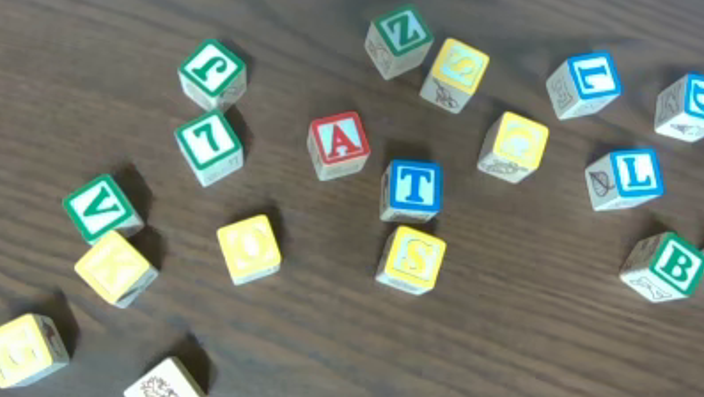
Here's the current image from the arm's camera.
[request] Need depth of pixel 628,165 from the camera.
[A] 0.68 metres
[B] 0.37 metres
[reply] B
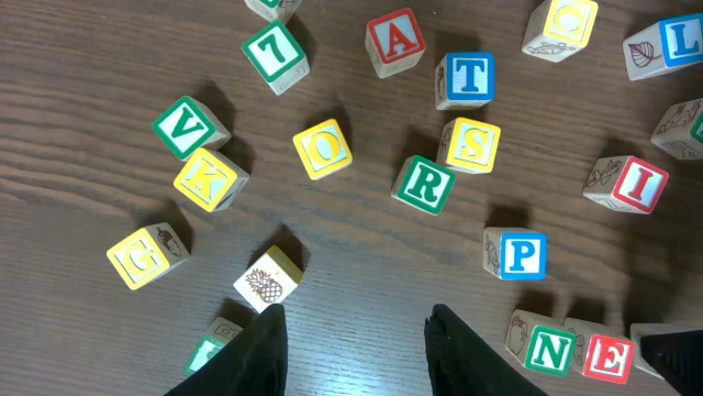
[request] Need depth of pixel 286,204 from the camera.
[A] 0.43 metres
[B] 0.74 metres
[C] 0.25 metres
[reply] C
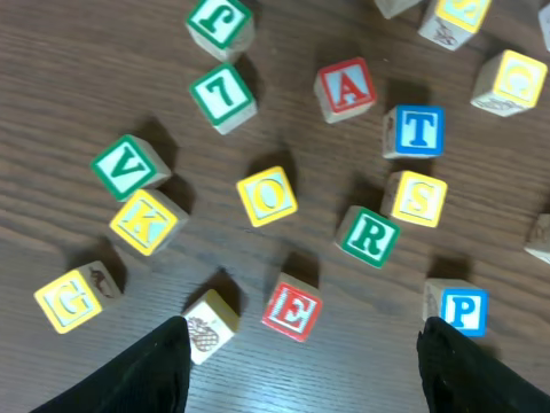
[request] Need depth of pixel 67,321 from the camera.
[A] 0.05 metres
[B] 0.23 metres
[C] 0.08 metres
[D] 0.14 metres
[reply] B
